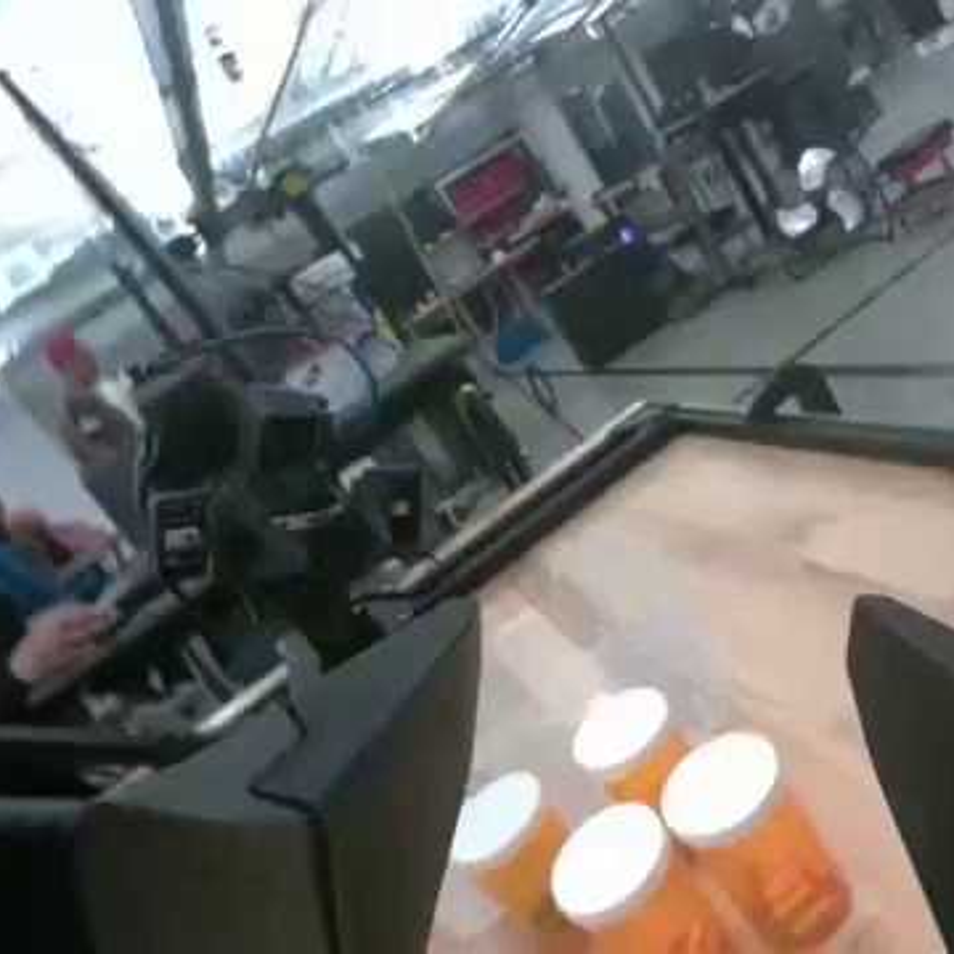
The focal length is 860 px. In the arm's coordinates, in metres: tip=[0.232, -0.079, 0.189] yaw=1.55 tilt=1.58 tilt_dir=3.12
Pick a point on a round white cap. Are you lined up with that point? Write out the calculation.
Round white cap: at (626, 719)
Where the gripper would land if lowered vertically: below the image
Gap right in the image ~ -0.070 m
Gap up in the image ~ 0.205 m
Image right, in the arm's axes = (cos(yaw), sin(yaw)) = (cos(1.55), sin(1.55)) = (0.021, 1.000)
Image up, in the arm's axes = (-sin(yaw), cos(yaw)) = (-1.000, 0.021)
Move = gap right * image right + gap up * image up = -0.070 * (0.021, 1.000) + 0.205 * (-1.000, 0.021) = (-0.206, -0.066) m
Target = tip + move = (0.232, -0.079) + (-0.206, -0.066) = (0.026, -0.145) m
Distance to move = sqrt((-0.206)**2 + (-0.066)**2) = 0.216 m
Lined up (within 0.02 m)? 0.216 >= 0.02, so no
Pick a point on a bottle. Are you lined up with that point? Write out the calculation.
Bottle: at (732, 812)
Where the gripper would land if lowered vertically: below the image
Gap right in the image ~ -0.035 m
Gap up in the image ~ 0.132 m
Image right, in the arm's axes = (cos(yaw), sin(yaw)) = (cos(1.55), sin(1.55)) = (0.021, 1.000)
Image up, in the arm's axes = (-sin(yaw), cos(yaw)) = (-1.000, 0.021)
Move = gap right * image right + gap up * image up = -0.035 * (0.021, 1.000) + 0.132 * (-1.000, 0.021) = (-0.133, -0.032) m
Target = tip + move = (0.232, -0.079) + (-0.133, -0.032) = (0.099, -0.111) m
Distance to move = sqrt((-0.133)**2 + (-0.032)**2) = 0.137 m
Lined up (within 0.02 m)? 0.137 >= 0.02, so no
